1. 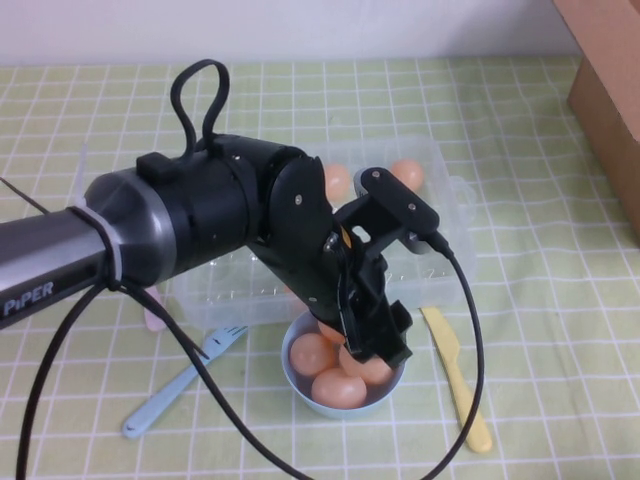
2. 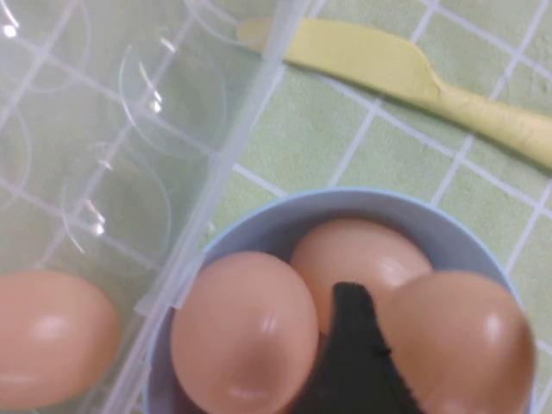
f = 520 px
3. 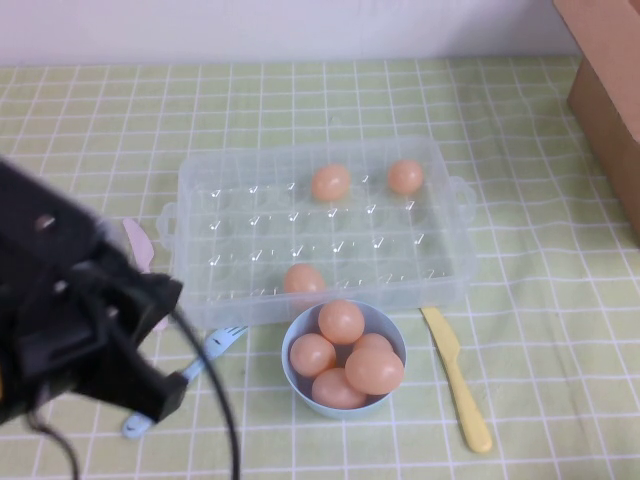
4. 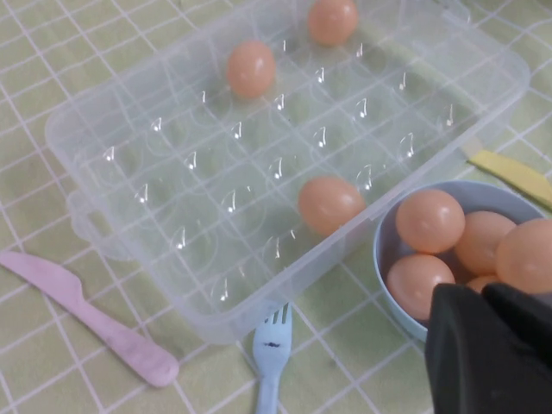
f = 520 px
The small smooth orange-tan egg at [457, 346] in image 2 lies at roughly 140 millimeters from the camera.
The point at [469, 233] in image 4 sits 350 millimeters from the camera.
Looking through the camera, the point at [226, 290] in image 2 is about 148 millimeters away.
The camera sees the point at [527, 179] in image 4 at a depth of 417 millimeters.
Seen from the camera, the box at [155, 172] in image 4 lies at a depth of 445 millimeters.
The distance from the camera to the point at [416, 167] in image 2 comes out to 220 millimeters.
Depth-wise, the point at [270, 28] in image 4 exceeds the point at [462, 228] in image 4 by 172 millimeters.
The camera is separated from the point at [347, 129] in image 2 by 218 millimeters.
